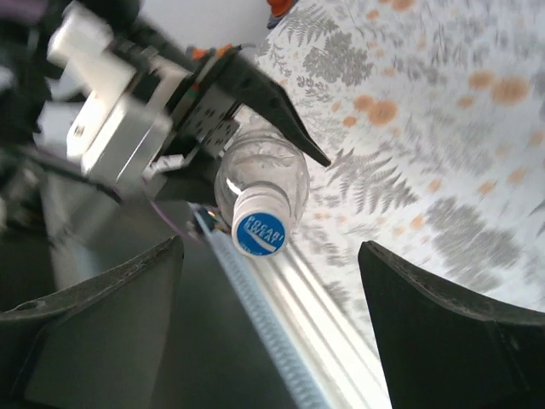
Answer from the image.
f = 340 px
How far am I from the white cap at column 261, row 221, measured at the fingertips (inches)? 0.8 inches
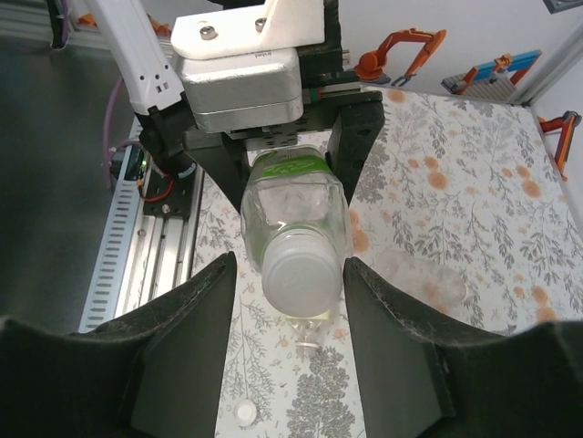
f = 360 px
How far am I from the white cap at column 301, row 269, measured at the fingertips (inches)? 0.5 inches
